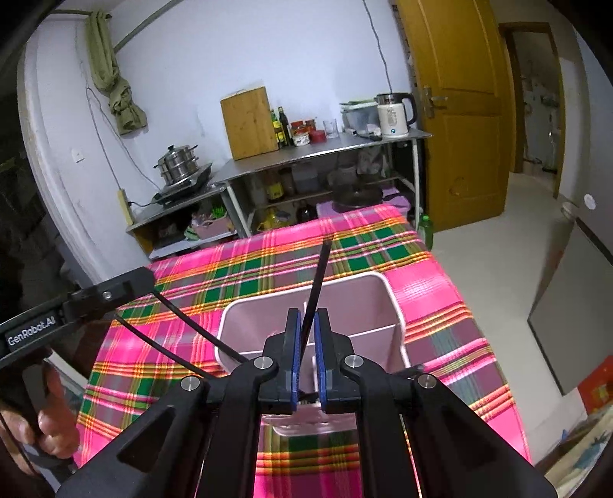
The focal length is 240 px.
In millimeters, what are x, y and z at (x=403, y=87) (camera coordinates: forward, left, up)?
(1205, -672, 1165)

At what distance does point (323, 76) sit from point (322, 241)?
130.0 cm

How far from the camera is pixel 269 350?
8.8 centimetres

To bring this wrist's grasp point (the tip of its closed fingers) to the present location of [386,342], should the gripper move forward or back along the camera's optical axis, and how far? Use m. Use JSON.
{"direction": "forward", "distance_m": 0.054}

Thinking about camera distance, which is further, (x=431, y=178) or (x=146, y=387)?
(x=431, y=178)

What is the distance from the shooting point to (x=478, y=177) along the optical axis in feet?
4.049

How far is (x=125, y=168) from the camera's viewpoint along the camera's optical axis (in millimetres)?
1148

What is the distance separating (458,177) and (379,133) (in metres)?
0.632

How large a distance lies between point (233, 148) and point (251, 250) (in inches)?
45.88

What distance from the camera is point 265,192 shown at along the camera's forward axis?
1.489m

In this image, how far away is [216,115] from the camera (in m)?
1.278

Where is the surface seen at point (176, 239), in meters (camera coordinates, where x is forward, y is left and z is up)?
(1.357, 0.827, 0.118)

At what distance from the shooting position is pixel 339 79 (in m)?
1.183

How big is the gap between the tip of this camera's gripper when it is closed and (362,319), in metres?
0.115

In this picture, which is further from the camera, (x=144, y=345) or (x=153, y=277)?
(x=144, y=345)

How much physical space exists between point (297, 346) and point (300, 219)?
1.589 m

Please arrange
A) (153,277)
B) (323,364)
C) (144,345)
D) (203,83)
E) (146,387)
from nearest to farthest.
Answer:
(323,364), (153,277), (146,387), (144,345), (203,83)

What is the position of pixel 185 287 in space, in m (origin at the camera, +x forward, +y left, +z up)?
(0.496, 0.278, -0.069)

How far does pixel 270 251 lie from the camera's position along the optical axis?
52.3 centimetres

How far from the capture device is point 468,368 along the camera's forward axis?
0.212 meters

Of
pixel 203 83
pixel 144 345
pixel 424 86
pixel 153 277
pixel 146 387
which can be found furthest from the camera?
pixel 203 83

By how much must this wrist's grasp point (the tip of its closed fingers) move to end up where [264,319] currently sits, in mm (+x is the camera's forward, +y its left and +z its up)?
(98, 42, -25)

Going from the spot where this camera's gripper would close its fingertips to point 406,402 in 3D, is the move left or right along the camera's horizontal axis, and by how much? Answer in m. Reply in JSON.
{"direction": "right", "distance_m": 0.032}

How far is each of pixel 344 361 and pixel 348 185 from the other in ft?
4.685

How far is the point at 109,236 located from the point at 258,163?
98.4 cm

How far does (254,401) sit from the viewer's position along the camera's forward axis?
0.200 ft
